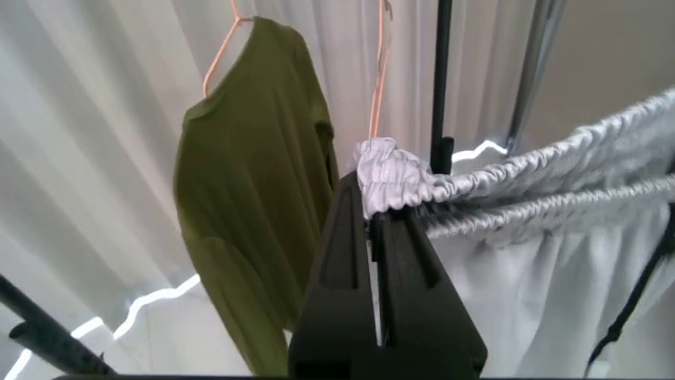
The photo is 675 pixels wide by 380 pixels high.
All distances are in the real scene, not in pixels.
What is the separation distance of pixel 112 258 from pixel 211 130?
3.680 feet

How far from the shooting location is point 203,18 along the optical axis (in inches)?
37.40

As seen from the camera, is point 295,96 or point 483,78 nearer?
point 295,96

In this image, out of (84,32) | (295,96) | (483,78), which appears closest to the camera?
(295,96)

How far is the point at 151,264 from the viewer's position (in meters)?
1.295

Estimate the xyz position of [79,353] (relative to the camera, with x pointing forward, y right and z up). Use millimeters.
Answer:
(529, -399, -250)

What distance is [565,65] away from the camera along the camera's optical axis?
136.4 cm

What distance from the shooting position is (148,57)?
93.8 cm

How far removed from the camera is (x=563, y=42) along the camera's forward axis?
1343mm

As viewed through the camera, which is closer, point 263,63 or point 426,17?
point 263,63

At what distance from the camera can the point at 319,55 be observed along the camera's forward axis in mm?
1164

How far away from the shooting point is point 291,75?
0.508 metres

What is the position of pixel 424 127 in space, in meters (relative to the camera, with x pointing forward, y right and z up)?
(1.585, 0.416, 0.306)

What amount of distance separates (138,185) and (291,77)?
0.853m

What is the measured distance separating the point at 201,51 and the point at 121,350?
1.088 m

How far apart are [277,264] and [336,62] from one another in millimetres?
953

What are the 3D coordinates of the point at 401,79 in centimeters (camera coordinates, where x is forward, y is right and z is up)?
(139.7, 27.2, 46.5)

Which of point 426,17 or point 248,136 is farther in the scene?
point 426,17

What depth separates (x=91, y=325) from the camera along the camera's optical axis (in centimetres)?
127.8

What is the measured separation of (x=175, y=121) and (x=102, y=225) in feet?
1.428

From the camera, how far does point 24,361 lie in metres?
1.219

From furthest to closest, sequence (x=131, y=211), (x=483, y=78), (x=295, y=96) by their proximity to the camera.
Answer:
(x=483, y=78)
(x=131, y=211)
(x=295, y=96)

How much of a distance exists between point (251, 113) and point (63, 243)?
1.045 meters
